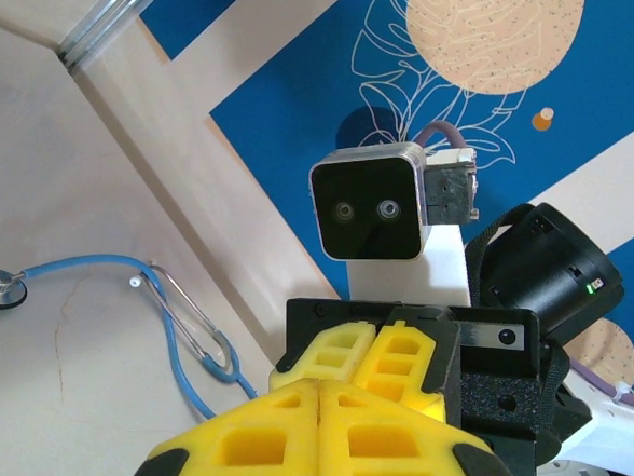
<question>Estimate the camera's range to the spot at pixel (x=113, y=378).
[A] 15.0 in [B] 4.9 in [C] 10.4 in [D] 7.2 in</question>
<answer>A</answer>
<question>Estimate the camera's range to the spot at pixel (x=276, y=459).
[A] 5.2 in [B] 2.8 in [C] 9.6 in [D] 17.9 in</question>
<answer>B</answer>
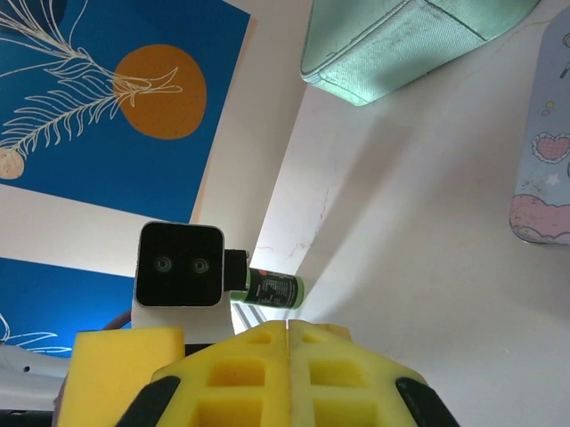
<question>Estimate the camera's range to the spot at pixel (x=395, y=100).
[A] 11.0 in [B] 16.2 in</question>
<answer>B</answer>
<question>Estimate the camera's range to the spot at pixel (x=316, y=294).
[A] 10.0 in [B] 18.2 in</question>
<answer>B</answer>
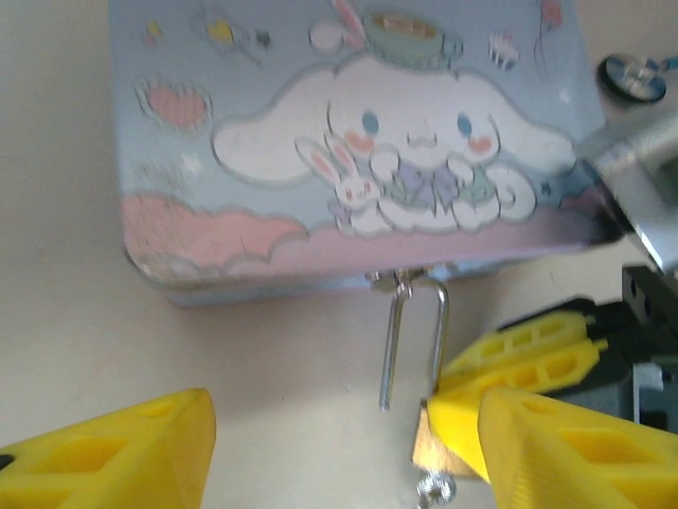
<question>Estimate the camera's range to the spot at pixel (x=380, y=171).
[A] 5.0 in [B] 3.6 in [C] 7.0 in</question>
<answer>A</answer>
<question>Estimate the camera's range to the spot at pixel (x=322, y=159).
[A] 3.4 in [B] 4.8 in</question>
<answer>B</answer>
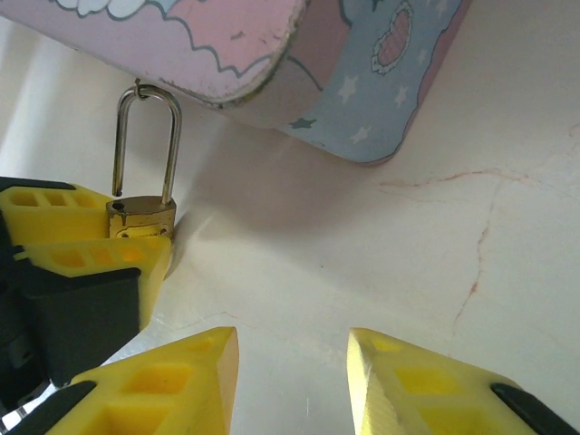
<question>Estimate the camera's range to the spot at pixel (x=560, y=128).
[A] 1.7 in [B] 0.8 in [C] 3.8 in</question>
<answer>C</answer>
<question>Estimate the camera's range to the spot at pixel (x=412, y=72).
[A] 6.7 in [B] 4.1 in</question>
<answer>B</answer>
